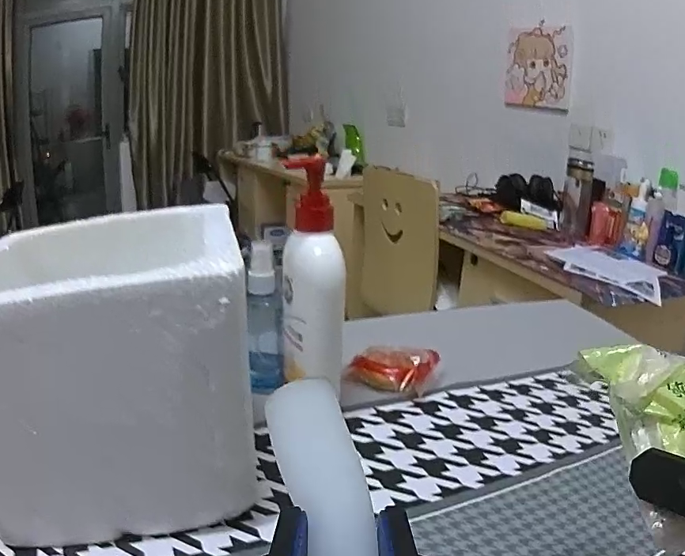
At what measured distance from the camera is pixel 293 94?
11.652ft

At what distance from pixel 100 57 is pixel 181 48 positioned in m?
0.643

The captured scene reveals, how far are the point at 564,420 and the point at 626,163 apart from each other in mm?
1135

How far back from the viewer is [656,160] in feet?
3.676

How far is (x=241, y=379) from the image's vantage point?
0.748ft

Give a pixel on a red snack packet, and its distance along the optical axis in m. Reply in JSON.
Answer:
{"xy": [392, 368], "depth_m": 0.417}

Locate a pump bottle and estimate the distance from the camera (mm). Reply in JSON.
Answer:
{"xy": [312, 302], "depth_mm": 339}

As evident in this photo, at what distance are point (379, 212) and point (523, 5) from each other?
99.6cm

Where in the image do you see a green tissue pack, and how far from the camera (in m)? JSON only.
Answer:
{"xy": [665, 406], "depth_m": 0.146}

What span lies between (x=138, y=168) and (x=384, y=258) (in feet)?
8.911

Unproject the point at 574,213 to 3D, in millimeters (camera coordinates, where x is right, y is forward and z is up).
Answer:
(622, 1220, 202)

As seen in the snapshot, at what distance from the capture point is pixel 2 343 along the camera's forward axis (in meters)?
0.182

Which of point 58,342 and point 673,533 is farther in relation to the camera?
point 58,342

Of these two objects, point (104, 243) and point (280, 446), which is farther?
point (104, 243)

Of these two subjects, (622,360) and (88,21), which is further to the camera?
(88,21)

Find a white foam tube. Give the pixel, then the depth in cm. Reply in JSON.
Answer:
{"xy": [337, 533], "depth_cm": 10.9}

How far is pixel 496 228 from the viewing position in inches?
46.19

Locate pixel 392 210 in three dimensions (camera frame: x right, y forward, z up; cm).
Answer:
(13.0, 127.7, 18.0)

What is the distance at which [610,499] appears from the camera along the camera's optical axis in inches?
11.43

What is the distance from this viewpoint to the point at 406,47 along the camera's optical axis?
85.37 inches

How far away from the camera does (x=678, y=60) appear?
3.266 feet

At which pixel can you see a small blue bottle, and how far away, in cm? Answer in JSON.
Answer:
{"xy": [263, 335], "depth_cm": 40.0}
